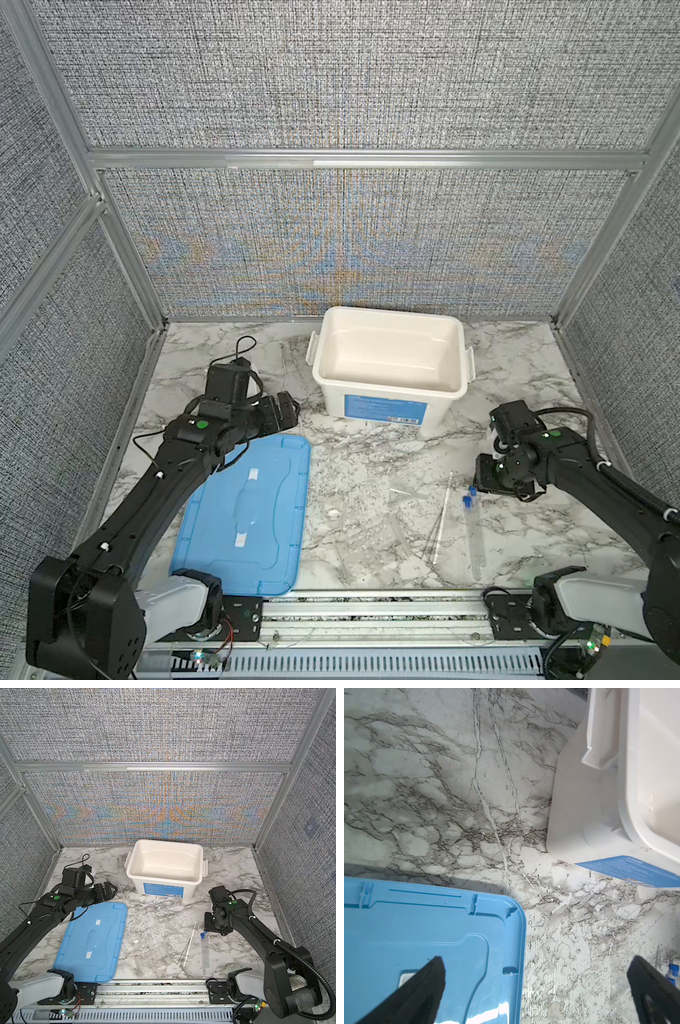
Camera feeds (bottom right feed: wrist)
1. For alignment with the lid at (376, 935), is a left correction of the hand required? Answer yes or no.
Yes
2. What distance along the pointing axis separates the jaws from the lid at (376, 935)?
Roughly 7.7 cm
